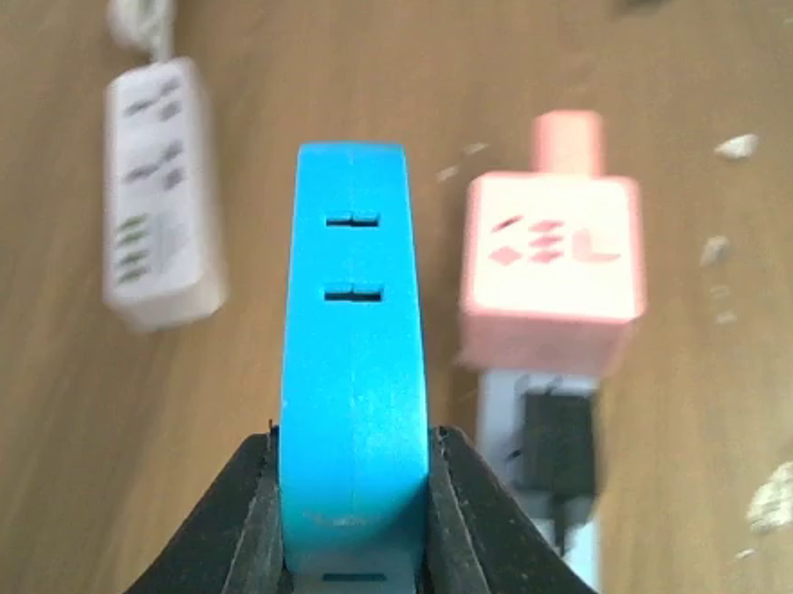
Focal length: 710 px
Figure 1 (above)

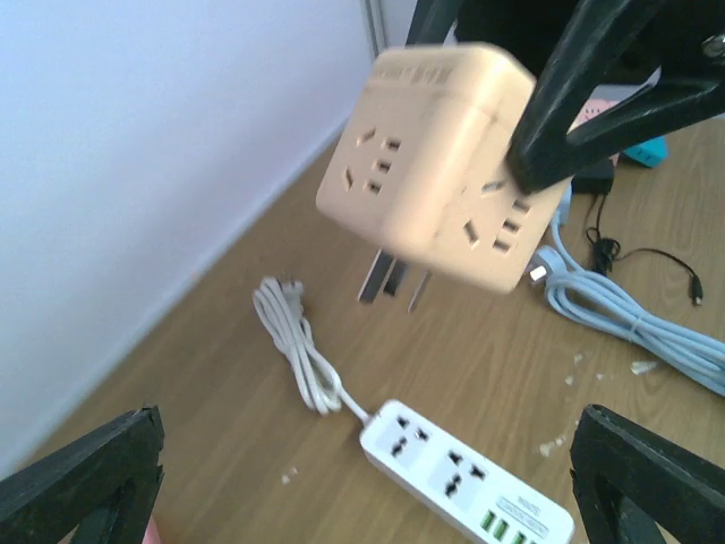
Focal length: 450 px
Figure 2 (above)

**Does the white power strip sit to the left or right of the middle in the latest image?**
Right.

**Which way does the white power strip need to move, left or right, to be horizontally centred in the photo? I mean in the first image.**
Right.

